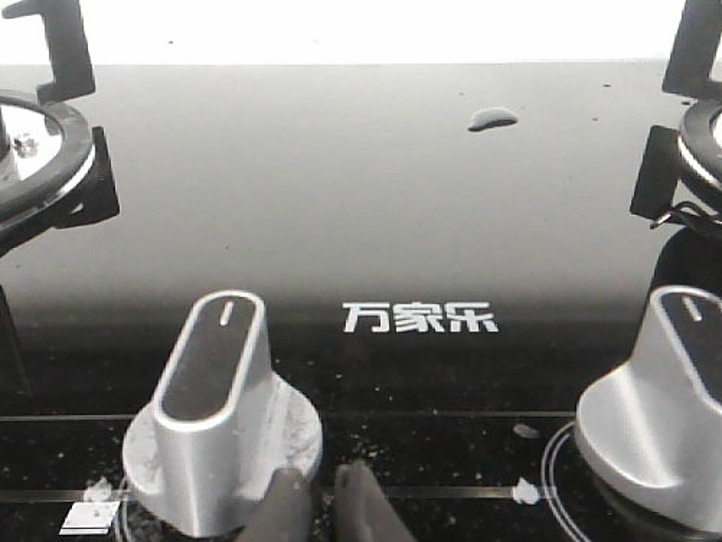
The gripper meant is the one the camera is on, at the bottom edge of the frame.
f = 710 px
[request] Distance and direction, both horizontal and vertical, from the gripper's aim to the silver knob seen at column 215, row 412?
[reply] 0.018 m left, then 0.012 m up
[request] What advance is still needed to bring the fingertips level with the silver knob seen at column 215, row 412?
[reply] approximately 0.014 m
